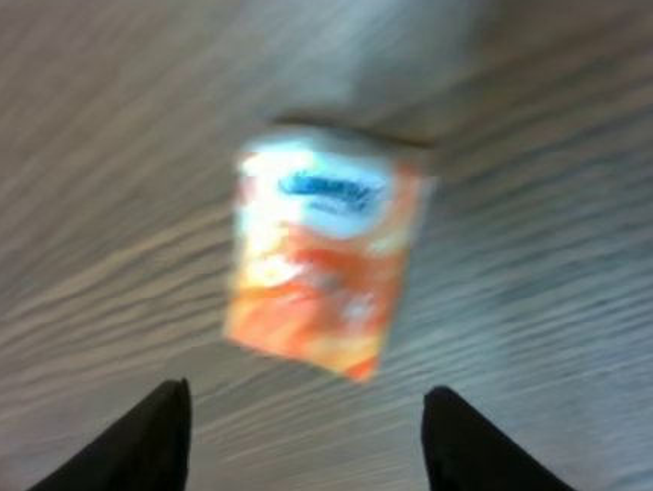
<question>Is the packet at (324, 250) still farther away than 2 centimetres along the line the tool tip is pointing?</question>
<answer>Yes.</answer>
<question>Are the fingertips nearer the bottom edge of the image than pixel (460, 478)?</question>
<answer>No.</answer>
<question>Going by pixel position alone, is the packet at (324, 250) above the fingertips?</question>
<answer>Yes.</answer>
